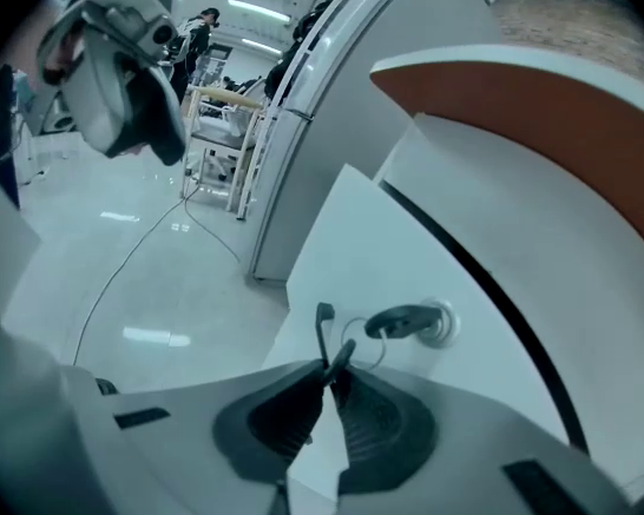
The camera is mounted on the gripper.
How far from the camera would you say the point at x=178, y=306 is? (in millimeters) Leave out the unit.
575
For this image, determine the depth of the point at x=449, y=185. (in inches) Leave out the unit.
4.4
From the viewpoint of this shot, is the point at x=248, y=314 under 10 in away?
No.
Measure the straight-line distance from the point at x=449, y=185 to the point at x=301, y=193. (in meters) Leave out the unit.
0.549
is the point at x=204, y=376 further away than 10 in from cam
Yes.
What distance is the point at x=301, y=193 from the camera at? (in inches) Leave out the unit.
23.9
